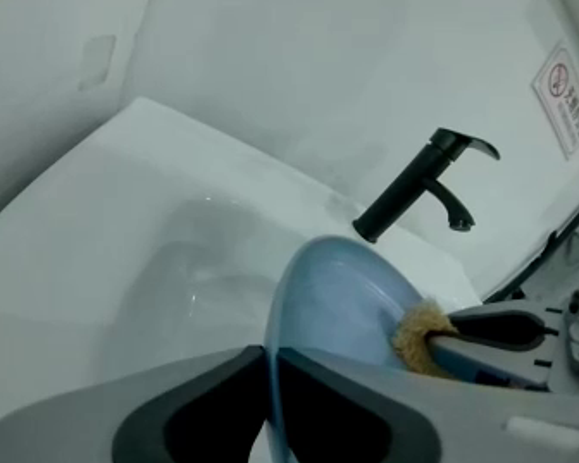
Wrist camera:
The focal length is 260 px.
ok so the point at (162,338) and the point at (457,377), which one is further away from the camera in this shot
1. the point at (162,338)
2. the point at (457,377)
1.
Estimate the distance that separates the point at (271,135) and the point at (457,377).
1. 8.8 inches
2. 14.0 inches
2.
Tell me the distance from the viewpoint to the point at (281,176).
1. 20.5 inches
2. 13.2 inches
2.
